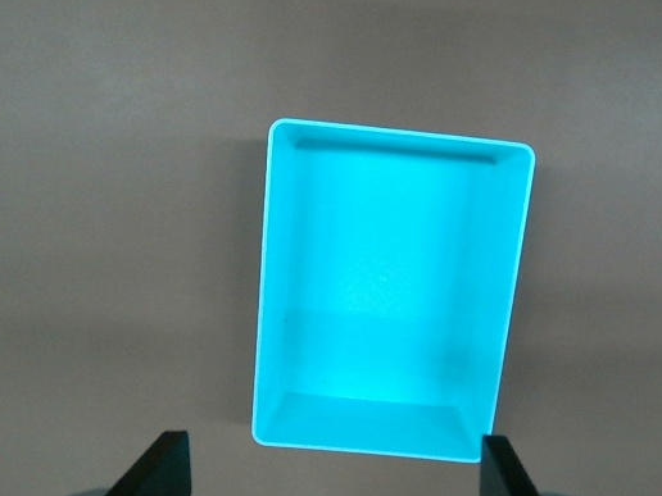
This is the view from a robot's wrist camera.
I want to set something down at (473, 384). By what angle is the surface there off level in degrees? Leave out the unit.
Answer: 85
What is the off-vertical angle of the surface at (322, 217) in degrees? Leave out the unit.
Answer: 89
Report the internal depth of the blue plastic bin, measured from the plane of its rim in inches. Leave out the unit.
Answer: 3.7
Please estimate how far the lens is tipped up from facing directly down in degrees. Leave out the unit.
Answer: 10
